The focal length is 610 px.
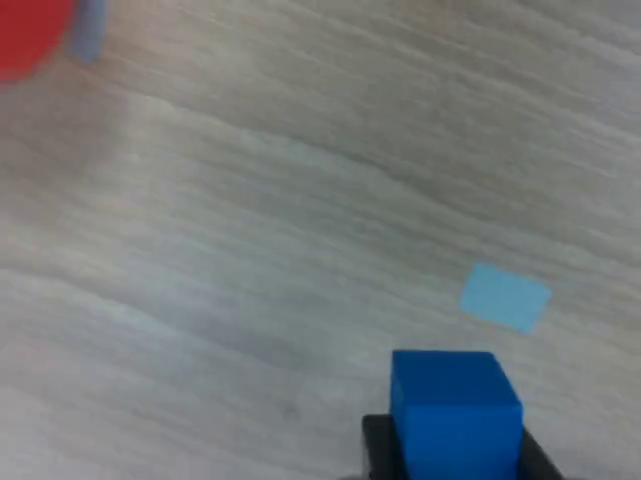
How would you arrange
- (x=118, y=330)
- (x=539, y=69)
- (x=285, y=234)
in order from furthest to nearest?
(x=118, y=330) → (x=285, y=234) → (x=539, y=69)

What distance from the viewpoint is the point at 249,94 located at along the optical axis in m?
0.198

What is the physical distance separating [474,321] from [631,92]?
8.9 centimetres

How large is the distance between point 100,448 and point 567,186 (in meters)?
0.211

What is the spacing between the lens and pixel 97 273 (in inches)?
9.03

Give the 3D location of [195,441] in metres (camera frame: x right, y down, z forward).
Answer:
(-0.051, 0.082, 0.253)

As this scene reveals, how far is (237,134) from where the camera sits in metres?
0.203

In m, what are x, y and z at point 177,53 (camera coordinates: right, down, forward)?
(-0.045, -0.060, 0.195)

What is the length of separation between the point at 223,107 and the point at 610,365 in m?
0.162

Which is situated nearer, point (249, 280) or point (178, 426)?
point (249, 280)

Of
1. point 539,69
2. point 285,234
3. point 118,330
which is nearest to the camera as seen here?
point 539,69

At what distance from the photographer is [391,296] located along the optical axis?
0.219m

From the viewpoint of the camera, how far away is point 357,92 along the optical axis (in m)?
0.193

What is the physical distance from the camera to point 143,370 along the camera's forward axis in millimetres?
244

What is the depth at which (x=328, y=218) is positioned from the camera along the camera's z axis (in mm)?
210

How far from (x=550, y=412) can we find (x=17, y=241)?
0.678ft

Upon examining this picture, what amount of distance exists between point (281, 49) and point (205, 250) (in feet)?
0.248

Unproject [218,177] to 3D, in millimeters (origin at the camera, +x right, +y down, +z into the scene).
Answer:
(-34, -22, 210)

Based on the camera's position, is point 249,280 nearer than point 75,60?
No

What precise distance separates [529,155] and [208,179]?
0.346 feet

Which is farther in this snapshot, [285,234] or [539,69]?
[285,234]

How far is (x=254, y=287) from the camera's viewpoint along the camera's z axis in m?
0.224

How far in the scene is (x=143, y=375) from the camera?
0.244 m
